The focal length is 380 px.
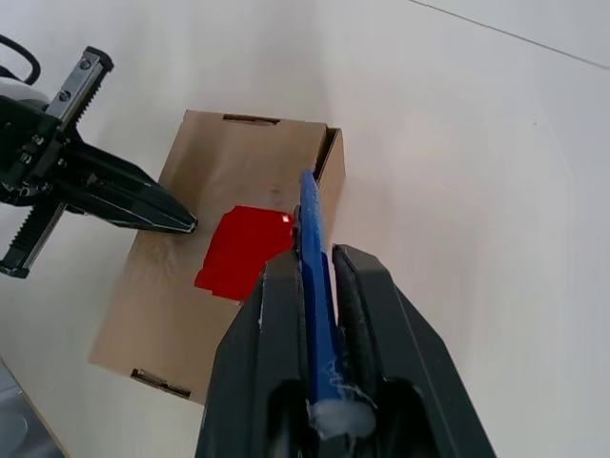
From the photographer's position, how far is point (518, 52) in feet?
0.849

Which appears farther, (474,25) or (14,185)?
(474,25)

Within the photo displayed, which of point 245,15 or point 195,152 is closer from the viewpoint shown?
point 195,152

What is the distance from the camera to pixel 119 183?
186 mm

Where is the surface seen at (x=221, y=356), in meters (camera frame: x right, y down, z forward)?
(-0.013, 0.021, 0.062)

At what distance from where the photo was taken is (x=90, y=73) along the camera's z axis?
0.636ft

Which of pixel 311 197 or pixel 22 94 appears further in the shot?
pixel 22 94

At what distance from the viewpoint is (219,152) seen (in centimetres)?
20.4

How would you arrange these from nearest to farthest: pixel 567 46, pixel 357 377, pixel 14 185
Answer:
pixel 357 377
pixel 14 185
pixel 567 46

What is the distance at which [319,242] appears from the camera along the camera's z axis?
90mm

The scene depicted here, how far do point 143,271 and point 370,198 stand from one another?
14.4 cm

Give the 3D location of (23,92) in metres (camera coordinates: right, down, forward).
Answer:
(-0.142, -0.070, 0.193)

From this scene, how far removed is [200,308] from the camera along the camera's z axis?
0.174 metres

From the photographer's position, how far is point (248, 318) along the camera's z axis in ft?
0.221

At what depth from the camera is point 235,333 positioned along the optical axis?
2.56 inches

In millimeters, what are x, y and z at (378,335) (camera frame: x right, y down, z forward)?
(13, 18, 63)

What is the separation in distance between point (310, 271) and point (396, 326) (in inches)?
0.90

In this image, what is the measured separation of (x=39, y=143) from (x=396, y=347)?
0.188 meters

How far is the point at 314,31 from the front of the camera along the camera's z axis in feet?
1.004

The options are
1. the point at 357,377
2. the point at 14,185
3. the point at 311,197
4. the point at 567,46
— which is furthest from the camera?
the point at 567,46

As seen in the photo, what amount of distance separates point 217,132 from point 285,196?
0.192ft

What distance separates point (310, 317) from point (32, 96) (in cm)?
20.8

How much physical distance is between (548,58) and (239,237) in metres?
0.241
